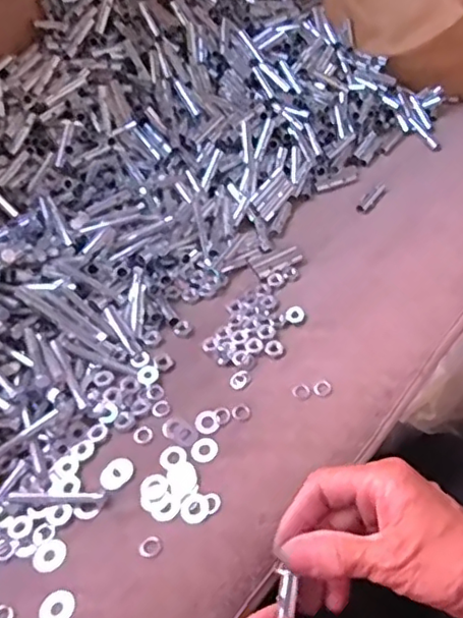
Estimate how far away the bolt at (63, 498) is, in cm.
36.9
